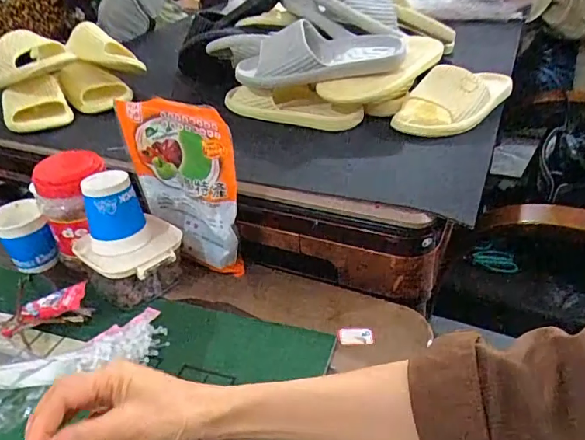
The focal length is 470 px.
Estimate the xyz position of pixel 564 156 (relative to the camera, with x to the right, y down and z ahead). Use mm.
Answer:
(633, -147, 1096)

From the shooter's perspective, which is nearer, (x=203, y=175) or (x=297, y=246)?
(x=203, y=175)

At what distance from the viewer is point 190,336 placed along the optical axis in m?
0.520

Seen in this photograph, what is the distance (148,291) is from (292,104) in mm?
356

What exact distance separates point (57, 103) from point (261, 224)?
455 mm

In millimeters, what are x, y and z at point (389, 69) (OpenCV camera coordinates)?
(145, -223, 700)

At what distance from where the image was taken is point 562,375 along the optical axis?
0.285 metres

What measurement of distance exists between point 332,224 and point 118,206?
0.819 feet

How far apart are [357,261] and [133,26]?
100.4cm

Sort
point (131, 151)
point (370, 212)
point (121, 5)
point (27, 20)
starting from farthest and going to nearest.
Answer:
1. point (121, 5)
2. point (27, 20)
3. point (131, 151)
4. point (370, 212)

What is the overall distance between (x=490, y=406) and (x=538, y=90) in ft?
3.773

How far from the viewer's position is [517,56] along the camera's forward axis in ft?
3.706

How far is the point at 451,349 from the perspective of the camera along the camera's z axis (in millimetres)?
330

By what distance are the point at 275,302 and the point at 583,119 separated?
0.965m

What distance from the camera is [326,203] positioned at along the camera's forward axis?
0.559 m

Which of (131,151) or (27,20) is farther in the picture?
(27,20)

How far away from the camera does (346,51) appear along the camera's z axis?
0.705 metres

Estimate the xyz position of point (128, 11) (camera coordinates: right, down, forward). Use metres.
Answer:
(-0.423, -0.537, 1.212)

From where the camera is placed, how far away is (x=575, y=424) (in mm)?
271

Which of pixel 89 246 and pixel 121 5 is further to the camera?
pixel 121 5

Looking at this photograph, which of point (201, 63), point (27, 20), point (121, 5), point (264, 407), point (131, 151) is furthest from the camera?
point (121, 5)

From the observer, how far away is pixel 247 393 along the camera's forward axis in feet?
1.139

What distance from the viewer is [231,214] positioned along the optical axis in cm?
57.5
